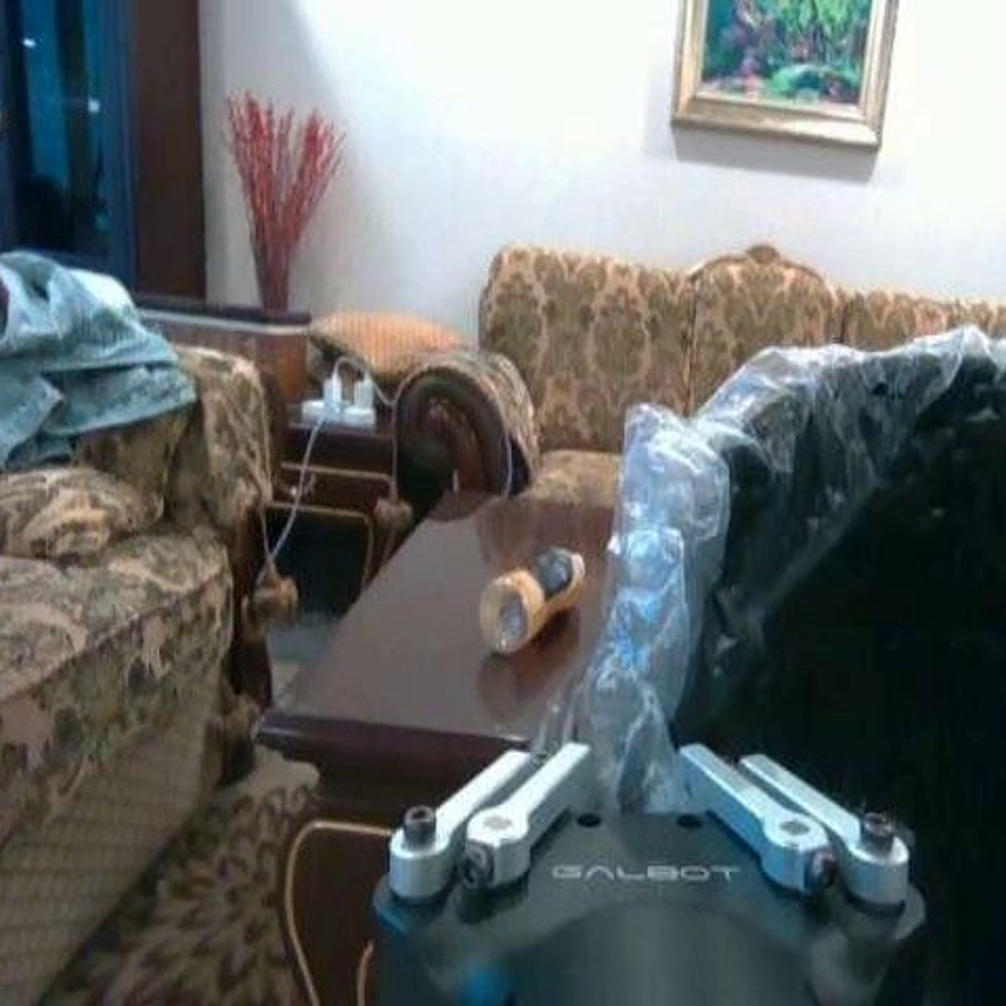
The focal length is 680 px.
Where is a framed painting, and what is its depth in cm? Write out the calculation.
Pixel: (786, 68)
Edge pixels: (680, 53), (887, 75)
Size in pixels = √((887 - 680)² + (75 - 53)²) = 208 px
Real size ≈ 78.0 cm
Depth = focal length × real size / size in pixels = 680 × 78.0 / 208 = 255.0 cm
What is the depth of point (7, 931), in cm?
86.2
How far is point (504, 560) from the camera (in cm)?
108.4
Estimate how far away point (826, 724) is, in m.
0.230
